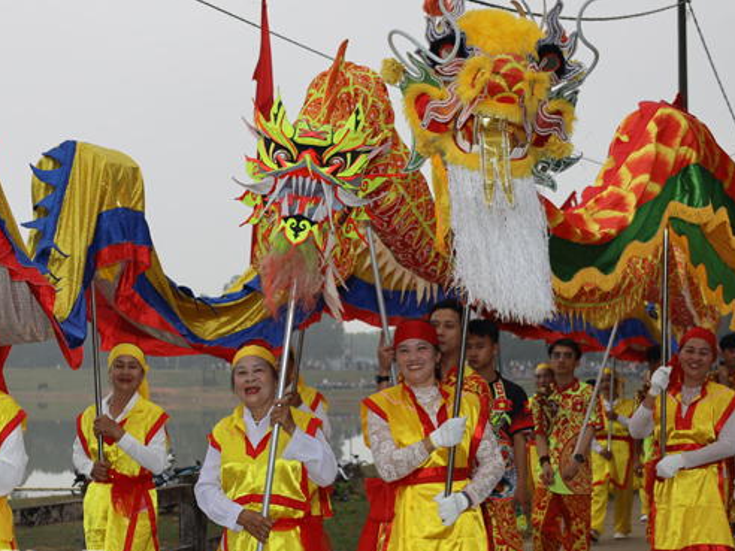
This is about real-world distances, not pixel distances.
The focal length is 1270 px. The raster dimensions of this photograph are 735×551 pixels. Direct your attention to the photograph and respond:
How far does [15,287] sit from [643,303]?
4.38 m

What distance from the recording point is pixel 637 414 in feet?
23.9

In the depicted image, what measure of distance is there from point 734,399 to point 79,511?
375 centimetres

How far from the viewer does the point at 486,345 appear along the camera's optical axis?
6733mm

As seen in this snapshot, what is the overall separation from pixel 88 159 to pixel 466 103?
1.97 meters

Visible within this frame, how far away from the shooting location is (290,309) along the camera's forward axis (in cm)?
547

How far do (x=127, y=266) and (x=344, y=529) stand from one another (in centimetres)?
744

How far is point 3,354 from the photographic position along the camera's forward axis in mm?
5934

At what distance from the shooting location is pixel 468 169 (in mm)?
6386

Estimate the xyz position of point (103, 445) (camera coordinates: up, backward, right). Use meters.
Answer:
(-0.89, -6.61, -1.38)

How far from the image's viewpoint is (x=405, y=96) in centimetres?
652

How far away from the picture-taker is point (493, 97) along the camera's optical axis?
6.37 meters

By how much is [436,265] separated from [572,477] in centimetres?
220

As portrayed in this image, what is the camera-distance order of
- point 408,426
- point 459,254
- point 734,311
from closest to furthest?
point 408,426
point 459,254
point 734,311

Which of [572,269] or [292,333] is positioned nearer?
[292,333]

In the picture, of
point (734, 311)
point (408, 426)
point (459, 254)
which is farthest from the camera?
point (734, 311)

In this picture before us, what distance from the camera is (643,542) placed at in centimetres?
1308

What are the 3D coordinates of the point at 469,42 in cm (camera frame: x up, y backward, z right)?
(119, -656, 52)

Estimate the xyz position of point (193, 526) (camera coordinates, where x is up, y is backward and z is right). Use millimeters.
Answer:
(-1702, -8580, -1181)

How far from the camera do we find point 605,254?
7.54 meters

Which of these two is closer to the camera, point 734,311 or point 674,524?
point 674,524

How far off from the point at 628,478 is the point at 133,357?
7770mm
